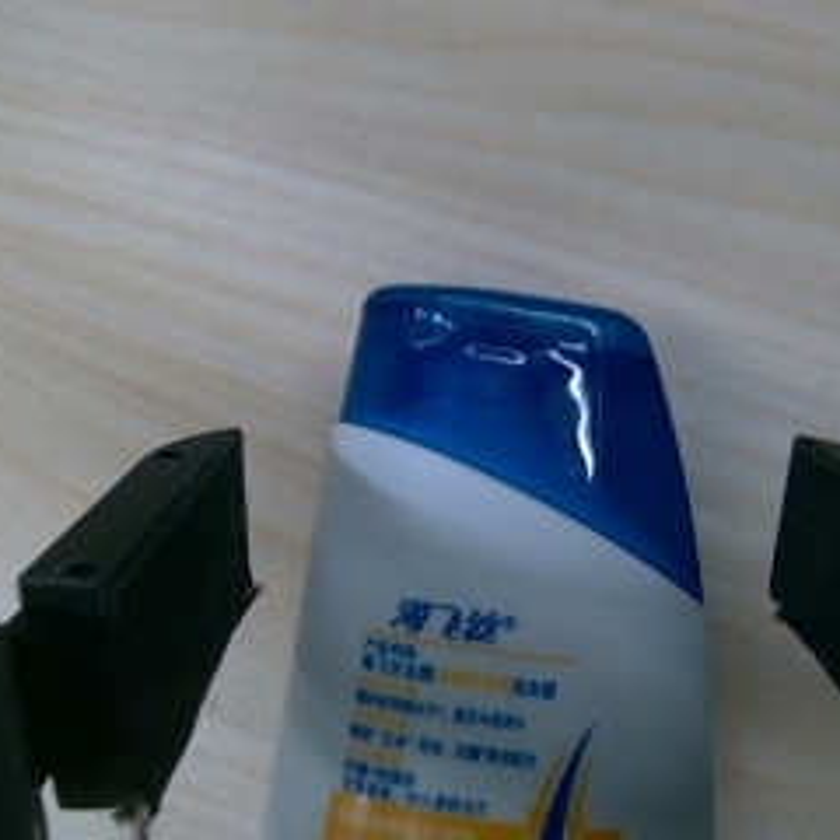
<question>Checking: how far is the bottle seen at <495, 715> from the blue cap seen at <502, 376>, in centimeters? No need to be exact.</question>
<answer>roughly 4 centimeters</answer>
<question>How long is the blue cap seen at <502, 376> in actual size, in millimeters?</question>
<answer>It's 48 millimeters long.</answer>
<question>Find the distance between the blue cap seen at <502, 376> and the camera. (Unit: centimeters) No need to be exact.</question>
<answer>The depth is 10 centimeters.</answer>
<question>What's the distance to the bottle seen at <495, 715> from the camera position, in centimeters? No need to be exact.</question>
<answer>Roughly 9 centimeters from the viewpoint.</answer>
